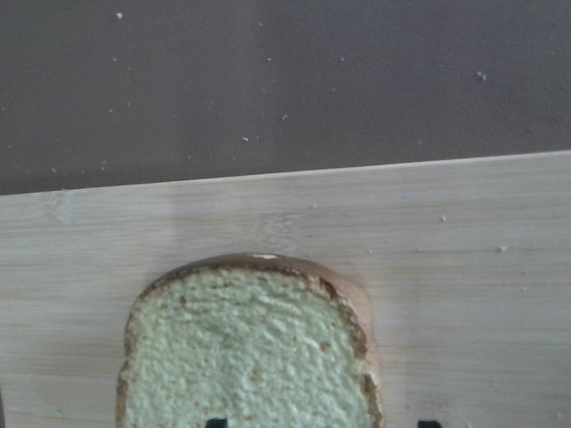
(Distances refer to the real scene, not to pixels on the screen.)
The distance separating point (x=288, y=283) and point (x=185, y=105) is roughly 4 inches.
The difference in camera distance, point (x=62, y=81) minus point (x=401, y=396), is 2 inches.
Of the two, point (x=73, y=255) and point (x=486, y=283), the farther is point (x=73, y=255).
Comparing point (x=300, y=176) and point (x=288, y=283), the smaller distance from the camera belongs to point (x=288, y=283).
